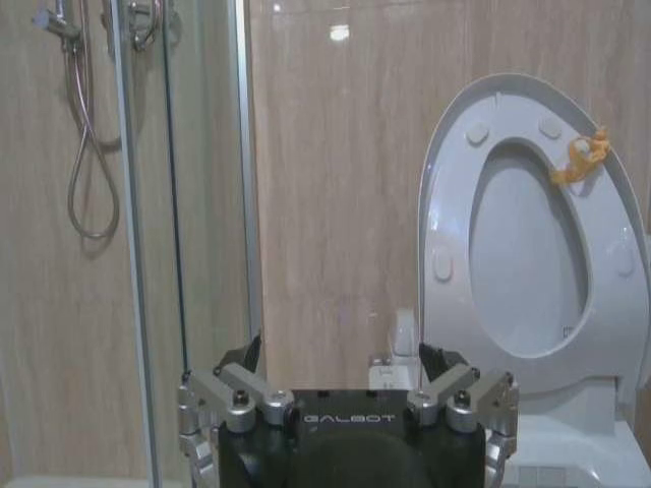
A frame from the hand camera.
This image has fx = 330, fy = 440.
Question: Is distance camera to the surface at 275,323 smaller than 40 cm?
Answer: no

Question: depth from camera for the surface at 51,200
(in centimeters) Leave out the unit.
Answer: 98.2

Question: hey which is further back, the surface at 585,93 or the surface at 93,428
Answer: surface at 93,428

Question: what depth is the surface at 411,249 at
(in centimeters) Leave out the unit.
Answer: 90.2

Question: Depth to the surface at 490,64, please. (in centimeters) Leave out the unit.
Answer: 86.0

